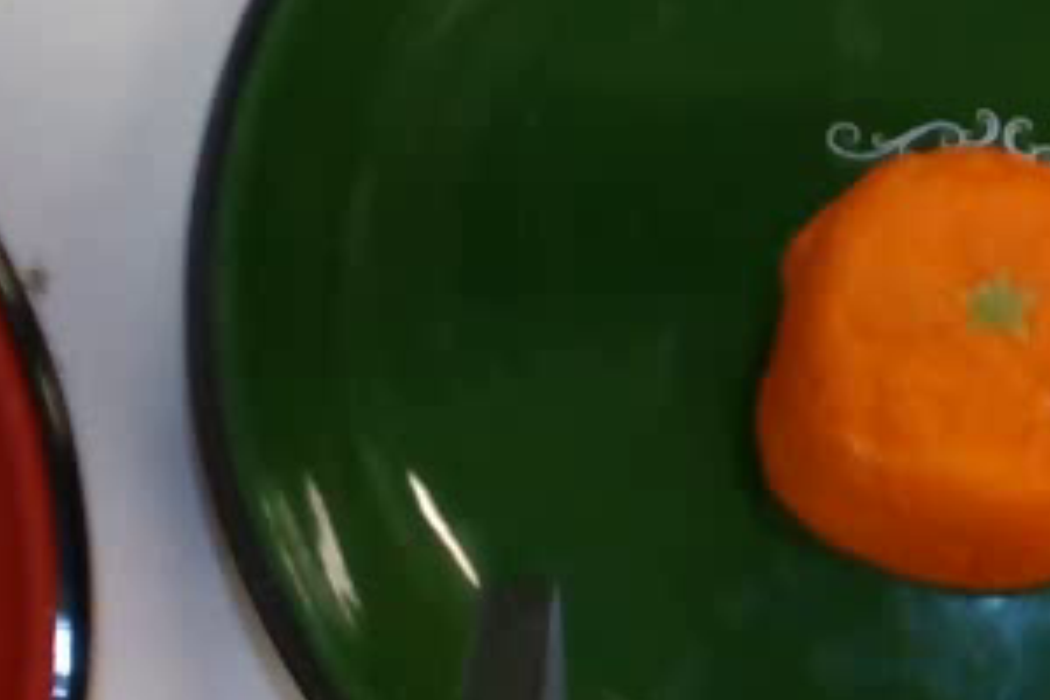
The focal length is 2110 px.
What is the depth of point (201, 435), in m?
0.308
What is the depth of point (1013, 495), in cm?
28.5
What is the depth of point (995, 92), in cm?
34.7
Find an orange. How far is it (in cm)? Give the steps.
Location: (974, 404)
Opposite edges: (939, 583), (1025, 157)
Size in pixels = √((1025 - 939)² + (583 - 157)²) = 435 px
Real size ≈ 6.3 cm
Distance from the camera = focal length × real size / size in pixels = 2110 × 6.3 / 435 = 30.6 cm
